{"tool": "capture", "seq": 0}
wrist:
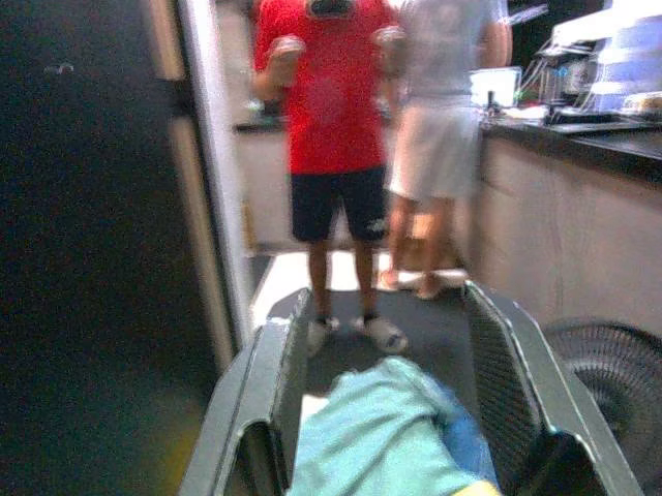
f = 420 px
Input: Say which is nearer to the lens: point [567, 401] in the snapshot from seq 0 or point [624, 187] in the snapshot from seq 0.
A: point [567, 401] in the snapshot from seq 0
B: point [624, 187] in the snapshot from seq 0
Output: A: point [567, 401] in the snapshot from seq 0
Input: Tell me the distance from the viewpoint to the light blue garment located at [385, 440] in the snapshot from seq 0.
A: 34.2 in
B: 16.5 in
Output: B: 16.5 in
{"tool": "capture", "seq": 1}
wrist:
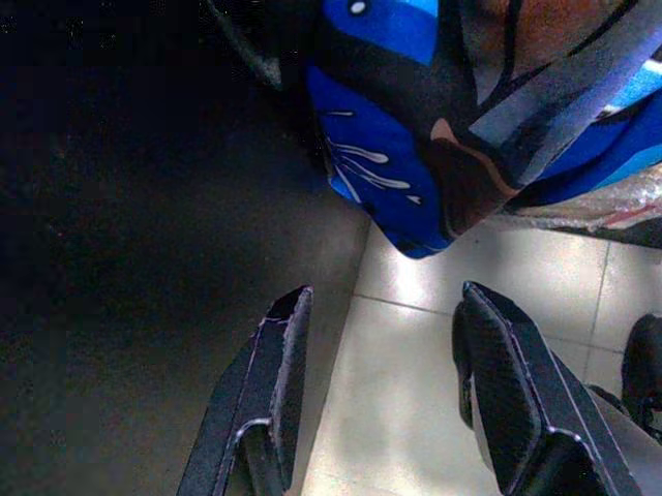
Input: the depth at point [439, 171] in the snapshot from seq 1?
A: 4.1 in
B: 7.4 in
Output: B: 7.4 in
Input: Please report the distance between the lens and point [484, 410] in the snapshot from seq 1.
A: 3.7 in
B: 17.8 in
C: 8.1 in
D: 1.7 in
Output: A: 3.7 in
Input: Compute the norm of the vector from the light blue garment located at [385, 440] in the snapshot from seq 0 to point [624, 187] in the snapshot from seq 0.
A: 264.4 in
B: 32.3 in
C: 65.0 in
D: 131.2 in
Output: B: 32.3 in
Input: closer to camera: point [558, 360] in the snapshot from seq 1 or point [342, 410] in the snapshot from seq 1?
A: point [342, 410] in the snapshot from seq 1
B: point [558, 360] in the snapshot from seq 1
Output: B: point [558, 360] in the snapshot from seq 1
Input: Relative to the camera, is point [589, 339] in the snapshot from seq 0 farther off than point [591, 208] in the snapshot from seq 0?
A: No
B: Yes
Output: A: No
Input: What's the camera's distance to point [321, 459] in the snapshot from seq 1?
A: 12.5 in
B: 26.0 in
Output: B: 26.0 in
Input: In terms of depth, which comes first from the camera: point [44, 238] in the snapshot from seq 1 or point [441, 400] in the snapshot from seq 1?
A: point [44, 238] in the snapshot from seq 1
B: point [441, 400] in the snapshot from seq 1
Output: A: point [44, 238] in the snapshot from seq 1
